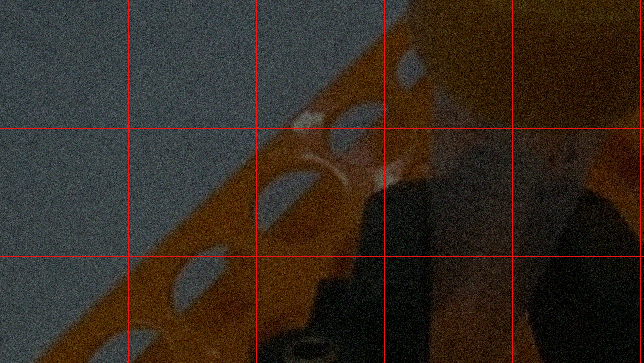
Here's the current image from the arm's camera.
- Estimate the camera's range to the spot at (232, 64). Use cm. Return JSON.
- {"value_cm": 23.9}
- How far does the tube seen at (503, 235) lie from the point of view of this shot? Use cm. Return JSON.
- {"value_cm": 7.0}
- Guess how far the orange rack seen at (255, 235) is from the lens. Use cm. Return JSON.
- {"value_cm": 14.5}
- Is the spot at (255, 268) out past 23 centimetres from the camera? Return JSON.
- {"value": false}
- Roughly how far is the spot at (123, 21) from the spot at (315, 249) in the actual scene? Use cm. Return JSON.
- {"value_cm": 15.5}
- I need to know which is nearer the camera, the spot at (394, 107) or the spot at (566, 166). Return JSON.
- {"value": "spot at (566, 166)"}
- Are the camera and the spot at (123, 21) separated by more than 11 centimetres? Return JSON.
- {"value": true}
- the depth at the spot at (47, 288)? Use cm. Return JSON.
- {"value_cm": 20.7}
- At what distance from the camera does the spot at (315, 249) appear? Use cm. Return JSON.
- {"value_cm": 14.0}
